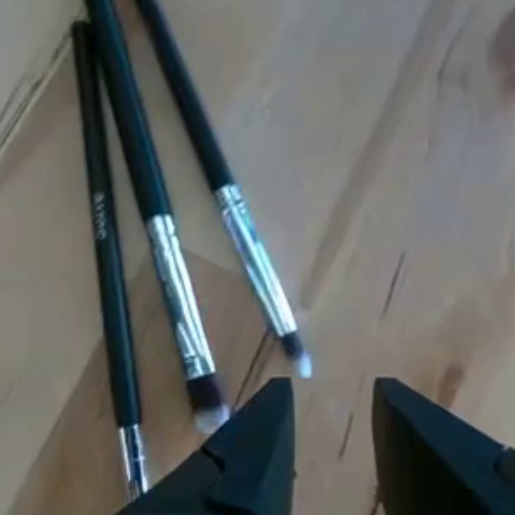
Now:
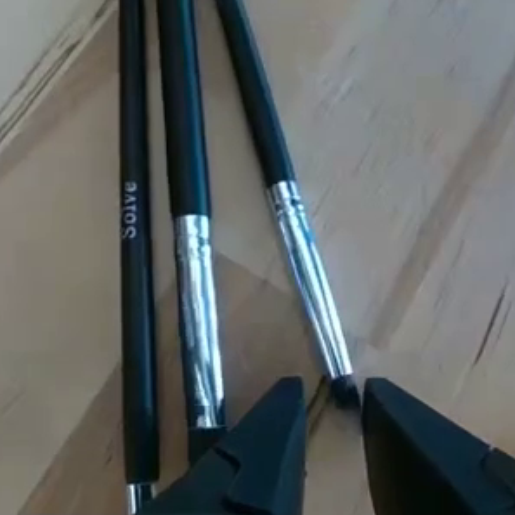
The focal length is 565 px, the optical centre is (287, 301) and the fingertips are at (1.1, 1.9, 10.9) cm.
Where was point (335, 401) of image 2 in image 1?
[283, 350]
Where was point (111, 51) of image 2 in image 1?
[70, 85]
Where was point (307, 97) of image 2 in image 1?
[235, 112]
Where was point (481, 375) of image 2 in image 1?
[389, 323]
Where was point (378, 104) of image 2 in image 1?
[293, 115]
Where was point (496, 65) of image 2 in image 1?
[388, 73]
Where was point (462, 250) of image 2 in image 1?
[367, 226]
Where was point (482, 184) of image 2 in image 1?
[382, 172]
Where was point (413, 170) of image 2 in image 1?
[325, 165]
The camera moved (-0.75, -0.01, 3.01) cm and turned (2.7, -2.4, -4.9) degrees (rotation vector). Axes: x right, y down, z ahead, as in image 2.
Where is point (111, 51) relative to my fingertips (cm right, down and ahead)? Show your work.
Match in image 1: (70, 85)
Lens distortion: small
Without the rotation = (70, 85) rotated by (-2.7, 2.4, 4.9) degrees = (118, 102)
Shift in y = 102 - 51 = 51 px
Pixels from centre = 102 - 301 = -199 px
Depth = (focal length · move down - pixels from centre · move ahead) / shift = (565 · (-0.01) - (-199) · 3.01) / 51 = (-5.65 - (-598.99)) / 51 = 593.34 / 51 = 11.6 cm
Right of the camera = (x - centre x) · depth / focal length = (111 - 287) · 11.6 / 565 = -3.6 cm
Down from the camera = (y - centre y) · depth / focal length = (51 - 301) · 11.6 / 565 = -5.1 cm
From the fingertips = (right, down, depth) - fingertips = (-3.6, -5.1, 11.6) - (1.1, 1.9, 10.9) = (-4.7, -7.0, 0.7) cm
Between the fingers? no
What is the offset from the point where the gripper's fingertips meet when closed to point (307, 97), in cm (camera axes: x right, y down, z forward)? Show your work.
Match in image 1: (235, 112)
Lens distortion: small
Without the rotation = (235, 112) rotated by (-2.7, 2.4, 4.9) degrees = (274, 139)
Shift in y = 139 - 97 = 42 px
Pixels from centre = 139 - 301 = -162 px
Depth = (focal length · move down - pixels from centre · move ahead) / shift = (565 · (-0.01) - (-162) · 3.01) / 42 = (-5.65 - (-487.62)) / 42 = 481.97 / 42 = 11.5 cm
Right of the camera = (x - centre x) · depth / focal length = (307 - 287) · 11.5 / 565 = 0.4 cm
Down from the camera = (y - centre y) · depth / focal length = (97 - 301) · 11.5 / 565 = -4.2 cm
From the fingertips = (right, down, depth) - fingertips = (0.4, -4.2, 11.5) - (1.1, 1.9, 10.9) = (-0.7, -6.1, 0.6) cm
Between the fingers? no
